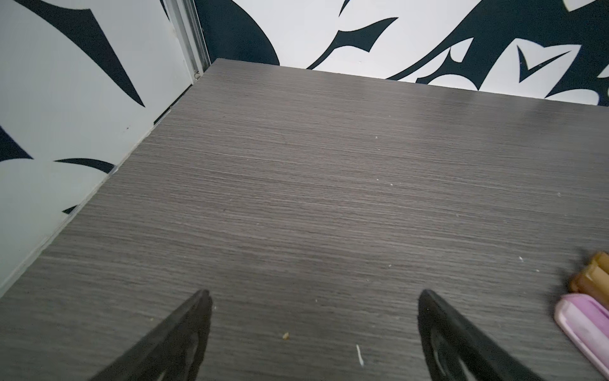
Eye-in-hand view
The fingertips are 7 cm off the table.
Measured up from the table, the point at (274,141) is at 0 cm.
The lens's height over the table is 17 cm.
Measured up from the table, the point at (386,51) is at 3 cm.
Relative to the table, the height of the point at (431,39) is 6 cm.
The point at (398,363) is 0 cm above the table.
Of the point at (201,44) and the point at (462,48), the point at (201,44) is lower.
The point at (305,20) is 6 cm above the table.
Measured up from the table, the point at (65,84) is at 5 cm.
